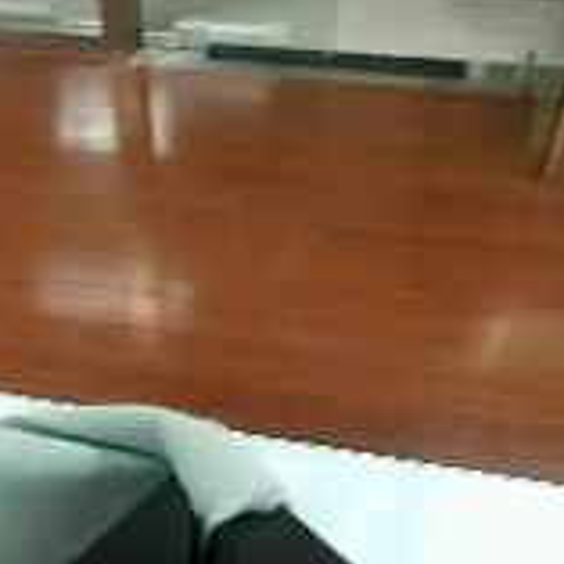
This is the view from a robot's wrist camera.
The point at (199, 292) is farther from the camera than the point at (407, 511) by 23.0cm.
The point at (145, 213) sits 117.6cm from the camera.
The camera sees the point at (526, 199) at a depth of 122.3cm.
